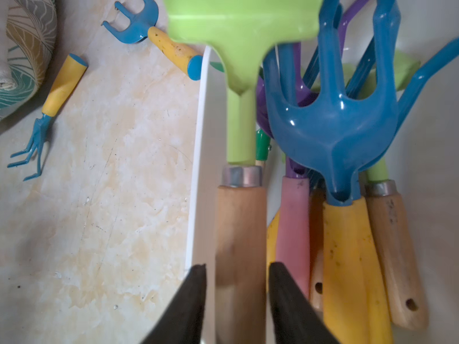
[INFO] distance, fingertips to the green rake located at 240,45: 4 inches
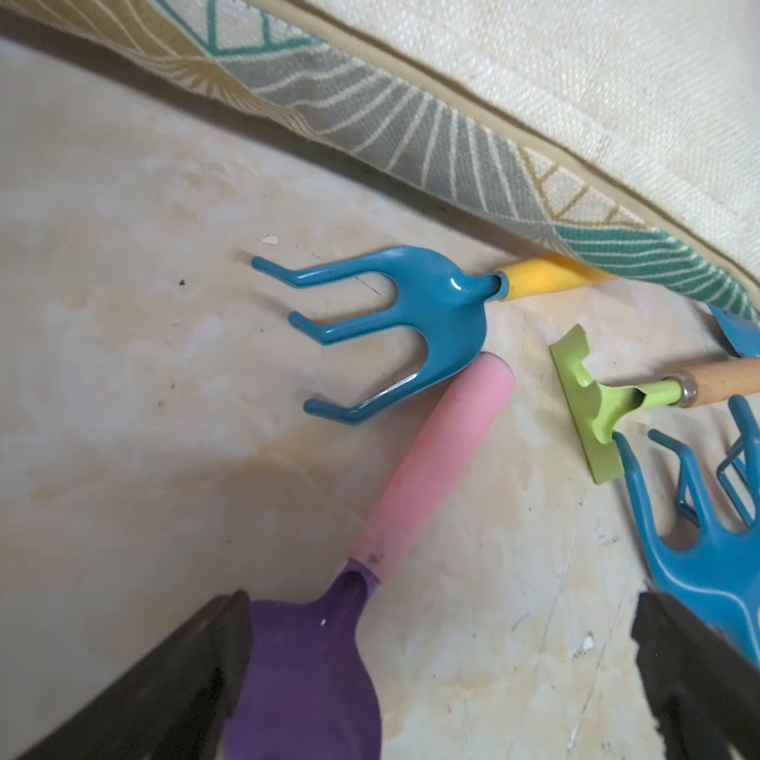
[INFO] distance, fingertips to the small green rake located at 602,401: 6 inches
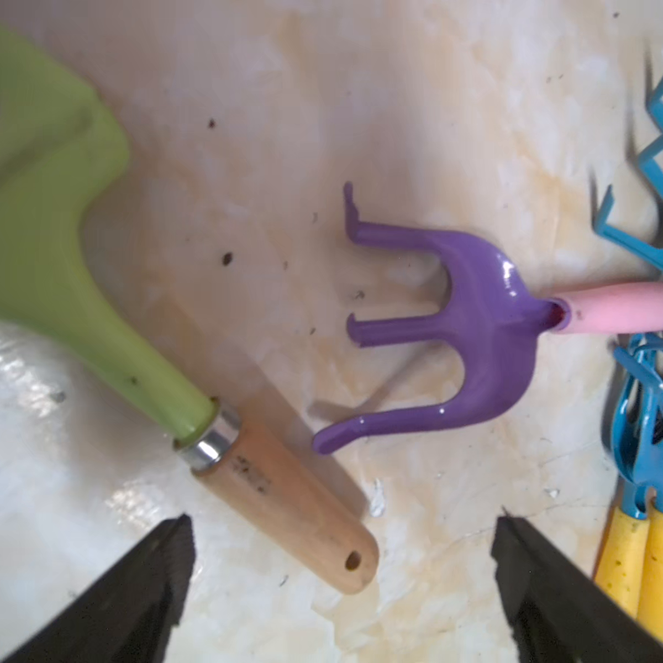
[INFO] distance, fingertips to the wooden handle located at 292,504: 1 inch
